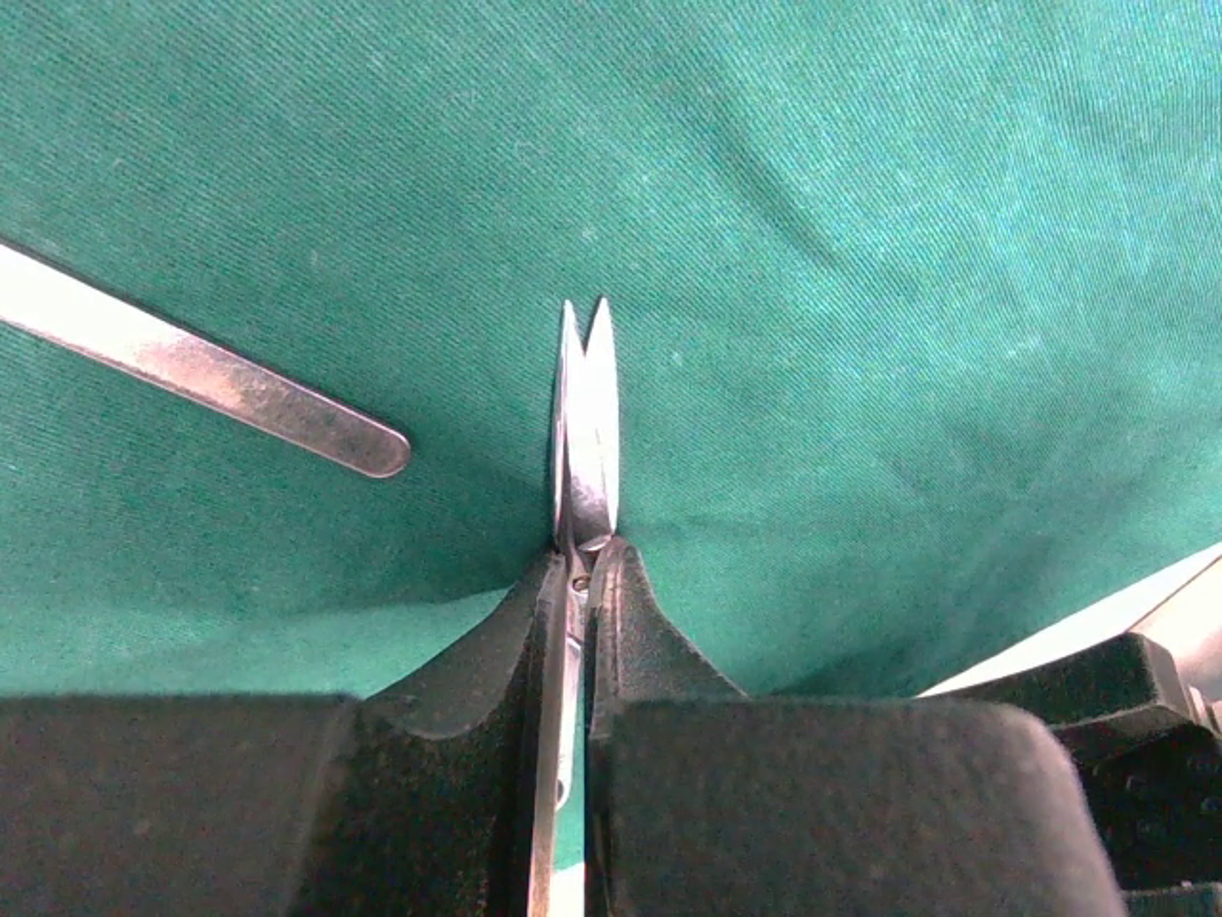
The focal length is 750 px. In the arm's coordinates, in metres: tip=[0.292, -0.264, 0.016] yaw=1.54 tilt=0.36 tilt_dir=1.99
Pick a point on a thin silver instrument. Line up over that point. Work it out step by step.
Thin silver instrument: at (48, 304)
Spot straight below the gripper: (581, 561)
Gap right in the image ≈ -0.064 m
Gap up in the image ≈ 0.069 m
Image right, in the arm's axes = (cos(yaw), sin(yaw)) = (cos(1.54), sin(1.54)) = (0.031, 1.000)
Image up, in the arm's axes = (-sin(yaw), cos(yaw)) = (-1.000, 0.031)
Move = gap right × image right + gap up × image up = -0.064 × (0.031, 1.000) + 0.069 × (-1.000, 0.031) = (-0.071, -0.062) m
New position = tip + move = (0.292, -0.264) + (-0.071, -0.062) = (0.221, -0.326) m
Distance to move = √((-0.071)² + (-0.062)²) = 0.094 m
Already lined up (within 0.02 m)? 0.094 ≥ 0.02, so no
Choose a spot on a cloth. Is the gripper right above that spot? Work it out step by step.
Cloth: at (902, 243)
Spot straight below the gripper: (581, 561)
Gap right in the image ≈ 0.056 m
Gap up in the image ≈ 0.059 m
Image right, in the arm's axes = (cos(yaw), sin(yaw)) = (cos(1.54), sin(1.54)) = (0.031, 1.000)
Image up, in the arm's axes = (-sin(yaw), cos(yaw)) = (-1.000, 0.031)
Move = gap right × image right + gap up × image up = 0.056 × (0.031, 1.000) + 0.059 × (-1.000, 0.031) = (-0.057, 0.058) m
New position = tip + move = (0.292, -0.264) + (-0.057, 0.058) = (0.235, -0.206) m
Distance to move = √((-0.057)² + 0.058²) = 0.081 m
Lined up (within 0.02 m)? 0.081 ≥ 0.02, so no
